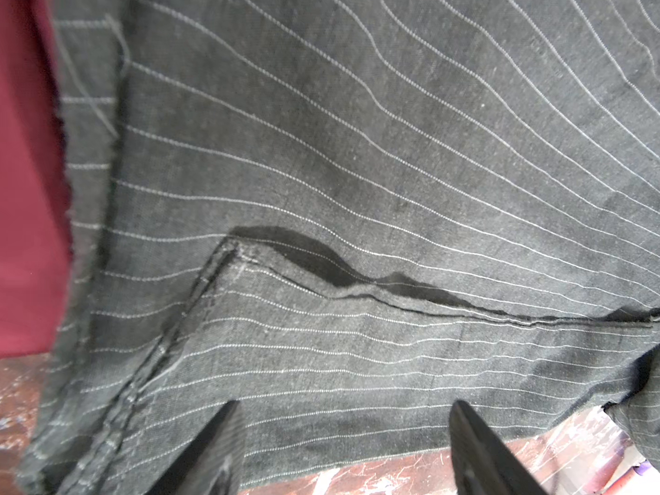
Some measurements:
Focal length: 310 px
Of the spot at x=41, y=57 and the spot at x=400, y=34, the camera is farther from the spot at x=400, y=34.
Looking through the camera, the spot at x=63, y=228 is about 7.8 cm away.
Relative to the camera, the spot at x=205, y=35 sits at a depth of 6.8 cm.
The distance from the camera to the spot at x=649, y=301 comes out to 21.9 cm.
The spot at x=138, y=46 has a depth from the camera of 6.4 cm.
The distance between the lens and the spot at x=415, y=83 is 9.3 cm.
